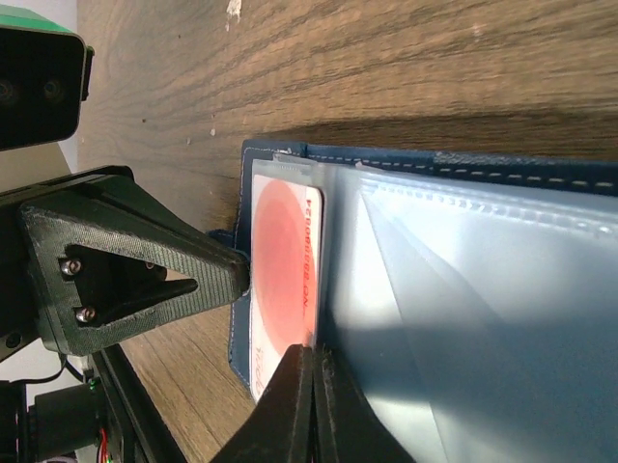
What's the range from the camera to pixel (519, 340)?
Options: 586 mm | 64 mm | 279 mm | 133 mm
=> 64 mm
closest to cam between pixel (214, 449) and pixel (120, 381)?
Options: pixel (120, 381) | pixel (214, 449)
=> pixel (214, 449)
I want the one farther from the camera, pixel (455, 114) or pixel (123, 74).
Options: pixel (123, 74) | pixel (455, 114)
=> pixel (123, 74)
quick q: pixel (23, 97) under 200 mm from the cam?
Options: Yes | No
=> Yes
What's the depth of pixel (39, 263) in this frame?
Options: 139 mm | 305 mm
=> 139 mm
